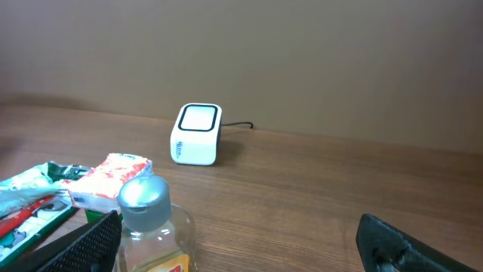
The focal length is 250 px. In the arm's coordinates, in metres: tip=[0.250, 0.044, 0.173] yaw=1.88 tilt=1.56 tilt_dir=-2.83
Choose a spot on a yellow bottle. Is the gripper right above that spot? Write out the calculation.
Yellow bottle: pixel (156, 246)
Where the gripper would land: below the image
Offset right in the image ≈ -0.053 m
Offset up in the image ≈ 0.044 m
Image right, in the arm's axes = (cos(yaw), sin(yaw)) = (cos(1.88), sin(1.88)) = (-0.304, 0.953)
Image up, in the arm's axes = (-sin(yaw), cos(yaw)) = (-0.953, -0.304)
Move = offset right × image right + offset up × image up = -0.053 × (-0.304, 0.953) + 0.044 × (-0.953, -0.304) = (-0.026, -0.064) m
New position = tip + move = (0.250, 0.044) + (-0.026, -0.064) = (0.224, -0.020) m
Length of the move = √((-0.026)² + (-0.064)²) = 0.069 m
Lined up (within 0.02 m)? 0.069 ≥ 0.02, so no
